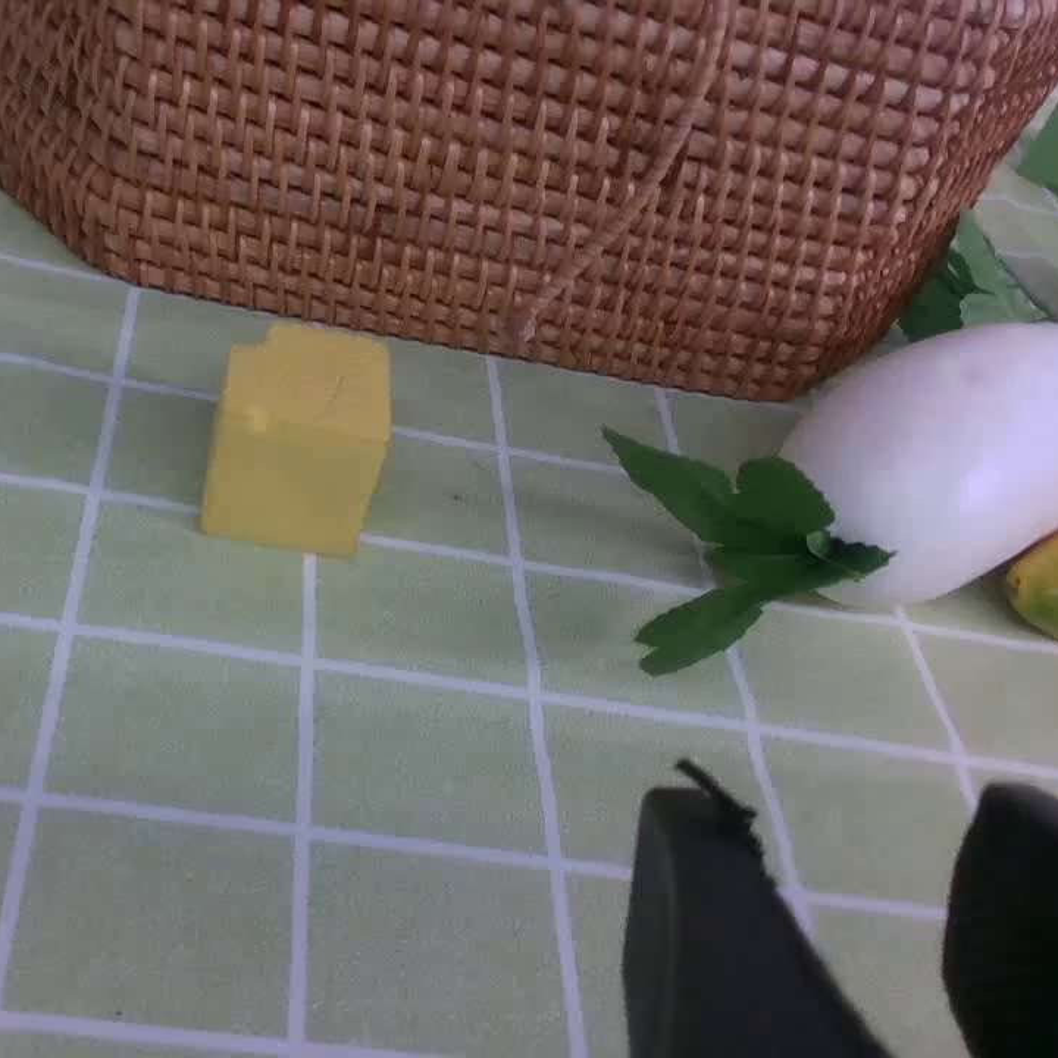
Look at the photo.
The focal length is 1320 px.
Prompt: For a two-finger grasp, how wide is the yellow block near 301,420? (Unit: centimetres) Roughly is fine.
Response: 3

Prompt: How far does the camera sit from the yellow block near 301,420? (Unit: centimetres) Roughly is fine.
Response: 26

